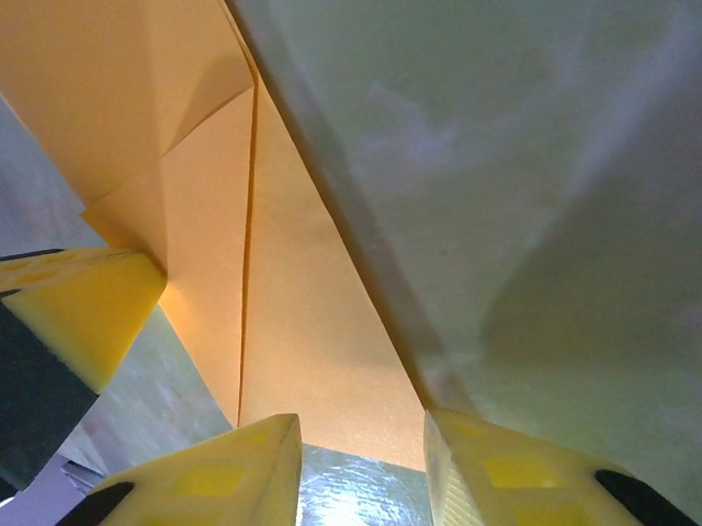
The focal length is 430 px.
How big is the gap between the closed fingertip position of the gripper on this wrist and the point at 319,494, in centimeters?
8.2

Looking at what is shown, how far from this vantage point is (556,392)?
0.077 metres

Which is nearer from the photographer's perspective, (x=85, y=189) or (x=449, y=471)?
(x=449, y=471)

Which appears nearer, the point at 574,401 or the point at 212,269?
the point at 574,401

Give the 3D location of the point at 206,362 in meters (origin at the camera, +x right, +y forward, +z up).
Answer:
(-0.053, 0.154, -0.036)

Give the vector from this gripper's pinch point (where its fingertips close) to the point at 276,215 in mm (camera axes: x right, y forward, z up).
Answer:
(-19, 3, 47)

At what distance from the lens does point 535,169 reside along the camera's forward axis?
0.061 m

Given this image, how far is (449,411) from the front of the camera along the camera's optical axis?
0.285ft

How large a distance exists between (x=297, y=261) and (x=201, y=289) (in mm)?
47

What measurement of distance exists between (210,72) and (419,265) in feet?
0.189

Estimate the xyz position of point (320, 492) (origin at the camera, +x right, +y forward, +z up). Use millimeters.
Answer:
(-12, 155, -84)

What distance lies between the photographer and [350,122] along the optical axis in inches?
2.90

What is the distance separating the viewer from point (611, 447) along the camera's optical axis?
7.6 centimetres

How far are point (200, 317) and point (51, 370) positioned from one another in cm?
4.3

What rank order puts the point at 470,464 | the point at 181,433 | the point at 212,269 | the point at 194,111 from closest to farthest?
the point at 470,464 → the point at 194,111 → the point at 212,269 → the point at 181,433

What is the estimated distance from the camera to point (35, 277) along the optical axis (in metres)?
0.120

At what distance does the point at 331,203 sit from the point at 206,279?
60 mm

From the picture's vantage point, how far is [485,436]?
7.6cm

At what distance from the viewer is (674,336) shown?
0.200 ft

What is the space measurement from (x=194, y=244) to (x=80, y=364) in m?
0.043

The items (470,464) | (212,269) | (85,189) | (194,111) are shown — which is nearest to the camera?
(470,464)

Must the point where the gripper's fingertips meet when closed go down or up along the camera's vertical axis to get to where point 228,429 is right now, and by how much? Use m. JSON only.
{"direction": "down", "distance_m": 0.032}

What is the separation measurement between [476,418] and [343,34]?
7.9cm

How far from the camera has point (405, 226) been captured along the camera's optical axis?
0.255ft

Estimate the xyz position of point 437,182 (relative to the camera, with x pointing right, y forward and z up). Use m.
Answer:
(0.014, 0.070, 0.013)

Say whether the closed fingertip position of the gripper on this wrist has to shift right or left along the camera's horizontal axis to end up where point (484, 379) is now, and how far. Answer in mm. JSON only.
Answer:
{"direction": "right", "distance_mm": 24}

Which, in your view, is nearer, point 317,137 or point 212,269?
point 317,137
